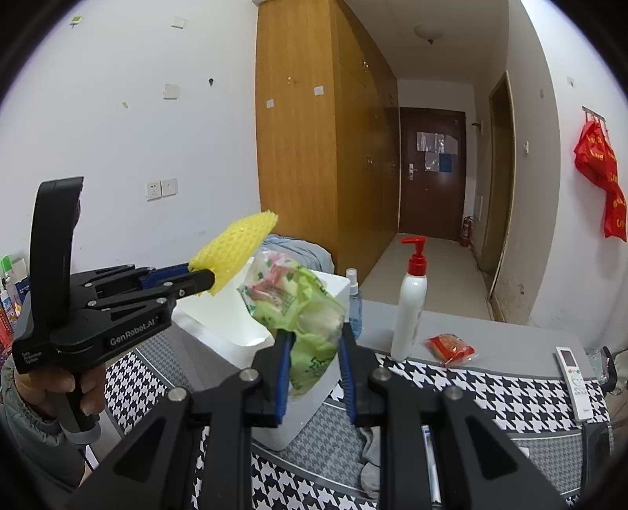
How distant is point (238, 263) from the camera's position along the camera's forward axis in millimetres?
215

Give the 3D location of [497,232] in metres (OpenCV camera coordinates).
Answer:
(1.997, -0.374, 2.056)

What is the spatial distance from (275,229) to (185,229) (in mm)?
685

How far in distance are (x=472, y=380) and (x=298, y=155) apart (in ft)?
4.735

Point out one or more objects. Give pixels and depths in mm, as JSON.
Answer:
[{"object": "green plastic bag", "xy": [306, 310], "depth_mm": 110}]

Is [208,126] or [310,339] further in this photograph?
[208,126]

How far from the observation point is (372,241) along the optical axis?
7.631 ft

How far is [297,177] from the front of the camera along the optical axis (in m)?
1.448

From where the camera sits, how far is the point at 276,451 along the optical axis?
0.224m

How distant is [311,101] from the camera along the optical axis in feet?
3.935

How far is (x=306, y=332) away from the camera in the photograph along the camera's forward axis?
0.346ft

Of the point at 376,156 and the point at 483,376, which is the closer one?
the point at 483,376

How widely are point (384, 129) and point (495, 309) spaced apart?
212.3cm

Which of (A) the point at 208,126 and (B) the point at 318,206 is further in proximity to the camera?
(B) the point at 318,206

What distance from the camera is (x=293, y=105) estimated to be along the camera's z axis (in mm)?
1261

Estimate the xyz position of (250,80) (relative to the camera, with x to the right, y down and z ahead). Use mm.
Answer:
(-441, -1284, 1240)

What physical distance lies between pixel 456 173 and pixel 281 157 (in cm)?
285.1

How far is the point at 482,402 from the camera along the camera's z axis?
246mm
